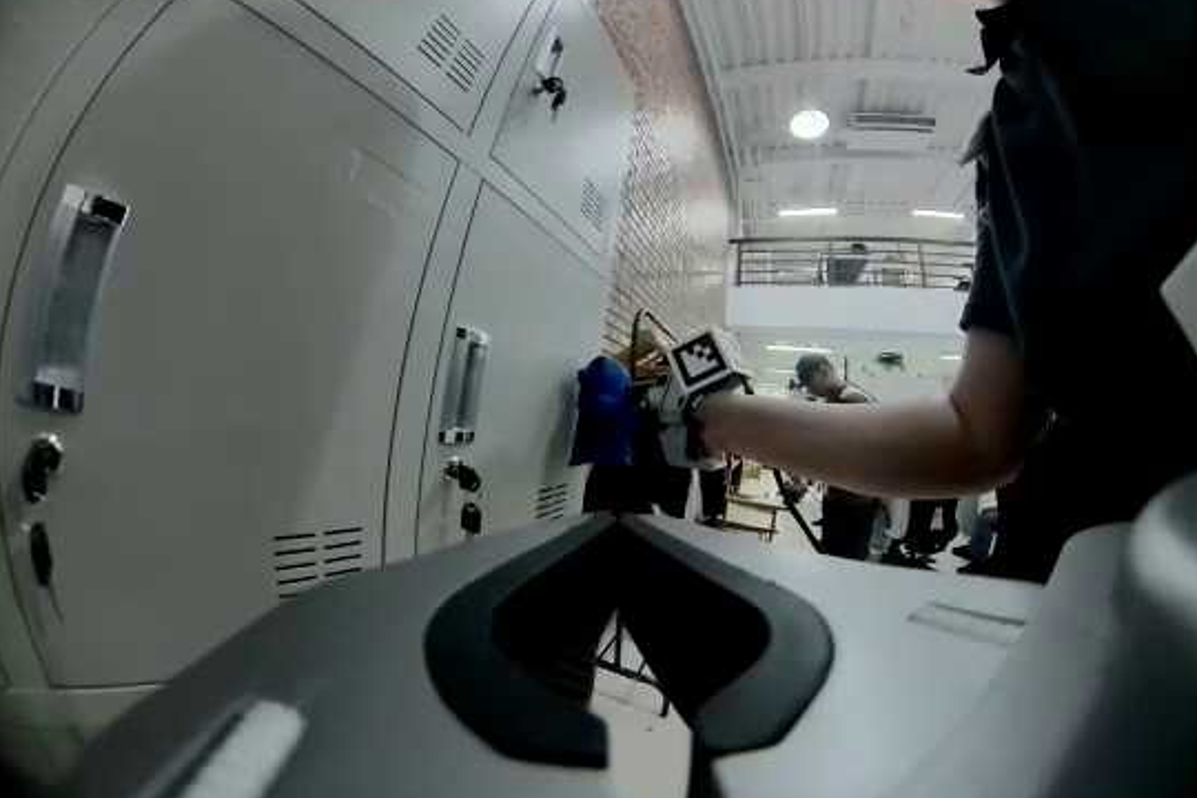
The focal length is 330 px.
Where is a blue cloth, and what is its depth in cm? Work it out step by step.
Location: (604, 440)
Opposite edges: (600, 465), (611, 359)
Apparent size = √((611 - 600)² + (465 - 359)²) = 107 px
Physical size ≈ 14.2 cm
Distance from the camera = focal length × physical size / apparent size = 330 × 14.2 / 107 = 43.8 cm
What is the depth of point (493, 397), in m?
0.328
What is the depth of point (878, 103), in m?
2.943
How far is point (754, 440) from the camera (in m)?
0.345
